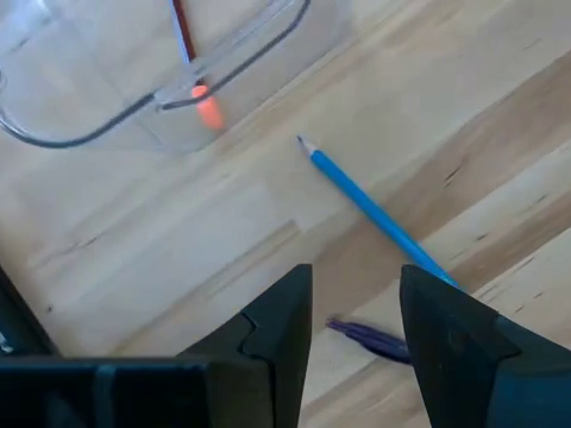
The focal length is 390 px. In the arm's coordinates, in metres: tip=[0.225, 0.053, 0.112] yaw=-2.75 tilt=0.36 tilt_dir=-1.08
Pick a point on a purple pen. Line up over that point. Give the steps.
Purple pen: at (368, 339)
Where the gripper would land: (352, 249)
Error right in the image ≈ 0.010 m
Error up in the image ≈ -0.055 m
Image right, in the arm's axes = (cos(yaw), sin(yaw)) = (cos(-2.75), sin(-2.75)) = (-0.924, -0.382)
Image up, in the arm's axes = (-sin(yaw), cos(yaw)) = (0.382, -0.924)
Move = error right × image right + error up × image up = 0.010 × (-0.924, -0.382) + (-0.055) × (0.382, -0.924) = (-0.030, 0.047) m
New position = tip + move = (0.225, 0.053) + (-0.030, 0.047) = (0.195, 0.100) m
Distance to move = √((-0.030)² + 0.047²) = 0.056 m
Already lined up (within 0.02 m)? 0.056 ≥ 0.02, so no
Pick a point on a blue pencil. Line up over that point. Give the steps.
Blue pencil: at (374, 214)
Where the gripper would land: (352, 249)
Error right in the image ≈ 0.012 m
Error up in the image ≈ 0.022 m
Image right, in the arm's axes = (cos(yaw), sin(yaw)) = (cos(-2.75), sin(-2.75)) = (-0.924, -0.382)
Image up, in the arm's axes = (-sin(yaw), cos(yaw)) = (0.382, -0.924)
Move = error right × image right + error up × image up = 0.012 × (-0.924, -0.382) + 0.022 × (0.382, -0.924) = (-0.003, -0.025) m
New position = tip + move = (0.225, 0.053) + (-0.003, -0.025) = (0.222, 0.028) m
Distance to move = √((-0.003)² + (-0.025)²) = 0.025 m
Already lined up (within 0.02 m)? 0.025 ≥ 0.02, so no
